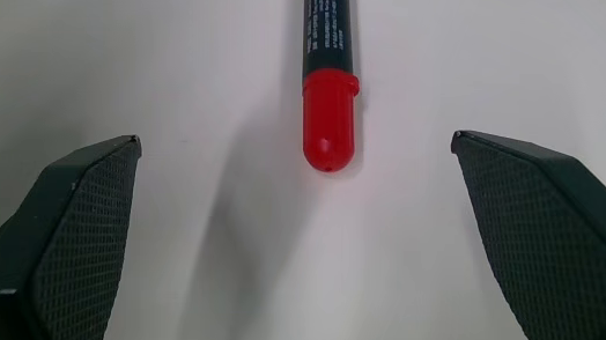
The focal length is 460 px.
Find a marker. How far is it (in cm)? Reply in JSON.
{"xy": [329, 52], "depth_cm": 14.7}
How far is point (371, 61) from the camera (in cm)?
16.3
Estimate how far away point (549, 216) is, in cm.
6.9
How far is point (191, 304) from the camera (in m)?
0.114
